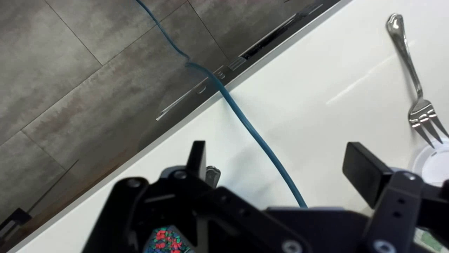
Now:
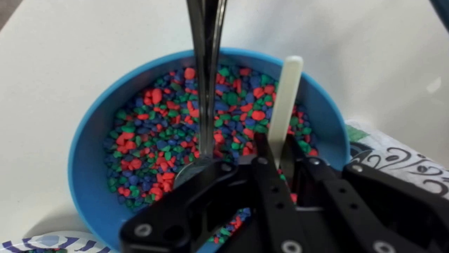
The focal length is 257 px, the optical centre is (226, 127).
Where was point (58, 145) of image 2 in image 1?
hidden
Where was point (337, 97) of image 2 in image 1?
hidden
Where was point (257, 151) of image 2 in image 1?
on the gripper
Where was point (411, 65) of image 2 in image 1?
[308, 202]
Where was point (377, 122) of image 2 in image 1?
hidden
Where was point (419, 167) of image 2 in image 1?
out of view
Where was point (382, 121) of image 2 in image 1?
hidden
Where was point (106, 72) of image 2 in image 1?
hidden
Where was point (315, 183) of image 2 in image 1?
on the gripper
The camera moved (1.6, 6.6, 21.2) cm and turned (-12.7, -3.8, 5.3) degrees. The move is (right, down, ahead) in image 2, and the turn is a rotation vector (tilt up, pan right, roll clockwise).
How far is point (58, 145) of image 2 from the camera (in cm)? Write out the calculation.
Same point in image 1: hidden, so can't triangulate
Estimated depth ~ 20.6 cm
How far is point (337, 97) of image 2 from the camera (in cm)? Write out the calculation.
Same point in image 1: hidden, so can't triangulate
Estimated depth ~ 21.9 cm
